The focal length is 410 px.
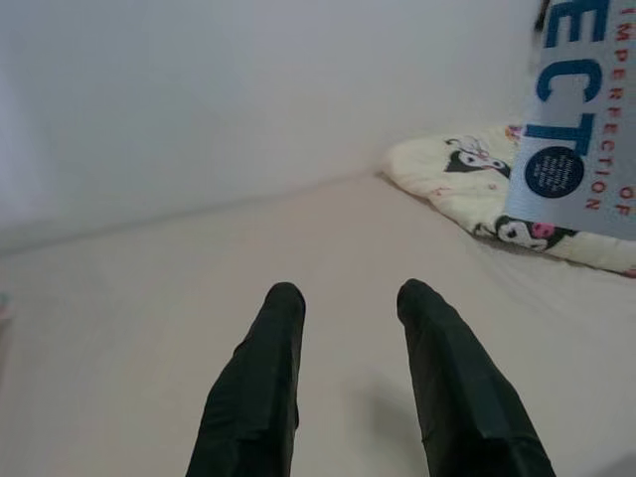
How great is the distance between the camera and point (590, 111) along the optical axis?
26.3cm

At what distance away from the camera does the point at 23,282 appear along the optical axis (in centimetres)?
83.0

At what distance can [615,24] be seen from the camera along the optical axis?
0.818 feet

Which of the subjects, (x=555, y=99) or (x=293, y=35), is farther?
(x=293, y=35)

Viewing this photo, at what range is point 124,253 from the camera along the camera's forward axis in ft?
2.896

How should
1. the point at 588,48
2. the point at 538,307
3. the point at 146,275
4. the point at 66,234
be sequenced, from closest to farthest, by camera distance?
the point at 588,48 → the point at 538,307 → the point at 146,275 → the point at 66,234

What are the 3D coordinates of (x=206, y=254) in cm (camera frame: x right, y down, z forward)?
(-24.0, 3.6, 85.5)

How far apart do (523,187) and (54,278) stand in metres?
0.893

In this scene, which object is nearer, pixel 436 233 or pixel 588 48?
pixel 588 48

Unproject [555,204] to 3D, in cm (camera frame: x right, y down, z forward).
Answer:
(16.3, -2.3, 28.0)

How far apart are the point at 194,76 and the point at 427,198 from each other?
598mm

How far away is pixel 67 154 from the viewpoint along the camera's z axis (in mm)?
877

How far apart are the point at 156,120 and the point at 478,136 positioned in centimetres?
86.5

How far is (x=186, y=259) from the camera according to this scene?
33.27 inches

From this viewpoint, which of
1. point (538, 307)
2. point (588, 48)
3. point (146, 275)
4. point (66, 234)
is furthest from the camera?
point (66, 234)

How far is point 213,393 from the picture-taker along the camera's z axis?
0.223 feet

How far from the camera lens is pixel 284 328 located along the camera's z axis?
80 mm

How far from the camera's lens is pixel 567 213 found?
27.6cm

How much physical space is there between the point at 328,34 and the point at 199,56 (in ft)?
0.972

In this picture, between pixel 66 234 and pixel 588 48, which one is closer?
pixel 588 48

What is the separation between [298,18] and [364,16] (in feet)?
0.523

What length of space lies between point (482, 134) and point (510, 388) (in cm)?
124.5

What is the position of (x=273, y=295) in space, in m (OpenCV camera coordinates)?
(-0.011, 0.013, 0.095)
